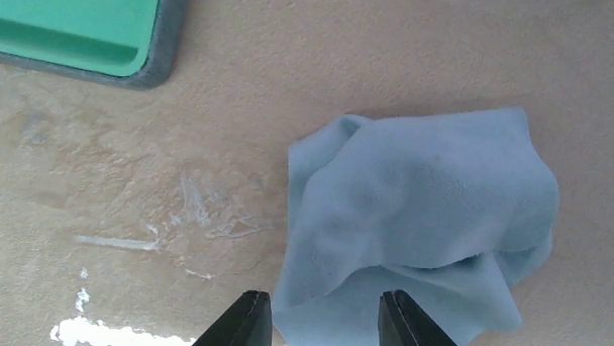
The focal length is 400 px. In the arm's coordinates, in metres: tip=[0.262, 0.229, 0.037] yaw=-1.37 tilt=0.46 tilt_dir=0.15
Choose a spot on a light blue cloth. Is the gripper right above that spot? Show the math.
Light blue cloth: at (425, 199)
Spot straight below the gripper: (324, 292)
Offset right in the picture ≈ 0.026 m
Offset up in the picture ≈ 0.028 m
Picture right, in the arm's axes = (cos(yaw), sin(yaw)) = (cos(-1.37), sin(-1.37)) = (0.199, -0.980)
Picture up, in the arm's axes = (-sin(yaw), cos(yaw)) = (0.980, 0.199)
Move = offset right · picture right + offset up · picture up = 0.026 · (0.199, -0.980) + 0.028 · (0.980, 0.199) = (0.033, -0.020) m
New position = tip + move = (0.262, 0.229) + (0.033, -0.020) = (0.295, 0.209) m
Distance to move = √(0.033² + (-0.020)²) = 0.039 m
Lined up (within 0.02 m)? 0.039 ≥ 0.02, so no
